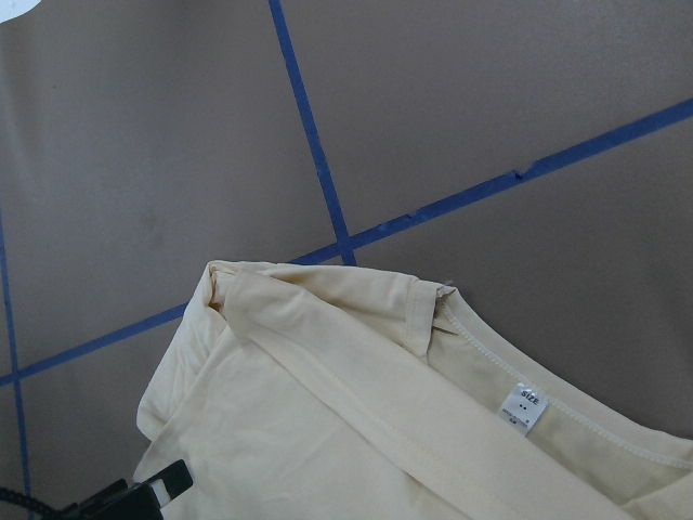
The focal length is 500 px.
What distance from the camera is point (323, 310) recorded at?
0.352m

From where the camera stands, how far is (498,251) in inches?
12.21

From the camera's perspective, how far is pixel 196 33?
451 millimetres

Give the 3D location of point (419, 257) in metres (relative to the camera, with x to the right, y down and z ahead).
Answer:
(0.048, -0.001, 0.334)

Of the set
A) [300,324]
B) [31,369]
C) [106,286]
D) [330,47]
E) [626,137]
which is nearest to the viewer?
[626,137]

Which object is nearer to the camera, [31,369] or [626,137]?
[626,137]

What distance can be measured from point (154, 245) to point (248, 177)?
0.114 metres

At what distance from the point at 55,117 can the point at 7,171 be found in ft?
0.306

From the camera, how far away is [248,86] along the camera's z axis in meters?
0.417

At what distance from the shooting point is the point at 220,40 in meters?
0.437

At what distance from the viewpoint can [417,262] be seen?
0.334 metres

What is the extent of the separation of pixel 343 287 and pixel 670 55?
237 millimetres

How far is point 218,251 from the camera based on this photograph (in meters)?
0.414

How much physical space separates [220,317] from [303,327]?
0.272ft

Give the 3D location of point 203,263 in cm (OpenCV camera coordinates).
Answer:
(-12.1, 0.5, 41.9)

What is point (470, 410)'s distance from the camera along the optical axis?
0.307 m

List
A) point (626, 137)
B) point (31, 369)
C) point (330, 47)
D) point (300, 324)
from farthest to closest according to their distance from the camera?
1. point (31, 369)
2. point (330, 47)
3. point (300, 324)
4. point (626, 137)

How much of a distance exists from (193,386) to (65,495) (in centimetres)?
19.3

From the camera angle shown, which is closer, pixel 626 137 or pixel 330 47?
pixel 626 137

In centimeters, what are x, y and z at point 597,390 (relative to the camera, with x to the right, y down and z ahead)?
(14.0, 7.4, 28.1)

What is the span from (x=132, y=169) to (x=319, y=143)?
0.201m

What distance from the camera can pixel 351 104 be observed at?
0.371 metres
